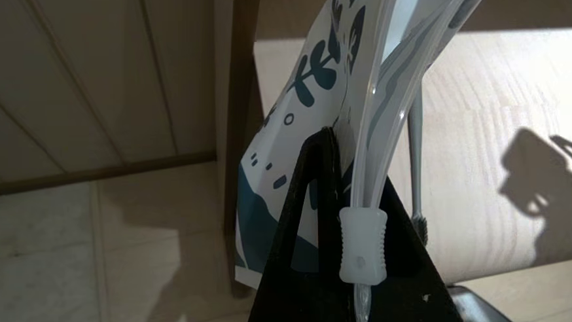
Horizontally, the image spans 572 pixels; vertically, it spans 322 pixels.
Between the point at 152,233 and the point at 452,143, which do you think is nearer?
the point at 452,143

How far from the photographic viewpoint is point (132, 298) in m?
0.994

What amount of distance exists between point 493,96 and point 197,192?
0.851 meters

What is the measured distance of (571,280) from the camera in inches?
44.28

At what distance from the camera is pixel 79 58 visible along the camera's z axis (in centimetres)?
62.2

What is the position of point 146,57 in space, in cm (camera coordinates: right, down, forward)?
(-21.5, -16.0, 65.8)

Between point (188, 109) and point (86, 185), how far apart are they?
0.400 metres

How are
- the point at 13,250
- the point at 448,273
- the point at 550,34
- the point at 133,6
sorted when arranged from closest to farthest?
the point at 448,273 → the point at 550,34 → the point at 133,6 → the point at 13,250

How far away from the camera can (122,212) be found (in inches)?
41.49

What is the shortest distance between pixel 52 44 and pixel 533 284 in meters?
1.208

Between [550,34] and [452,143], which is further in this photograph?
[550,34]

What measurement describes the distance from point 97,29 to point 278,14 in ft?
1.094

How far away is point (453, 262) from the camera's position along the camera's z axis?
0.305m

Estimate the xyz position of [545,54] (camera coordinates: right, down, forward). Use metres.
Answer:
(0.233, -0.096, 0.374)

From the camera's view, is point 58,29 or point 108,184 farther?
point 108,184

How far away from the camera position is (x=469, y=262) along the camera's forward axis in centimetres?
30.7

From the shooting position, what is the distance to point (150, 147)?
38.66 inches

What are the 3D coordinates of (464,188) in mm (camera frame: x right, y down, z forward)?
(136, 21, 321)

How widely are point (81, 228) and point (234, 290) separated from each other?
0.397 metres

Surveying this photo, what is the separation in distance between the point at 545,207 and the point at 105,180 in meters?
0.993

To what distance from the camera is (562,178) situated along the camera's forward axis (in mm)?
334

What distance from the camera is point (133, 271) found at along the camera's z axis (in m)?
1.014

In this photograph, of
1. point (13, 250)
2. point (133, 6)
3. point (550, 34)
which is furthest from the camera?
point (13, 250)
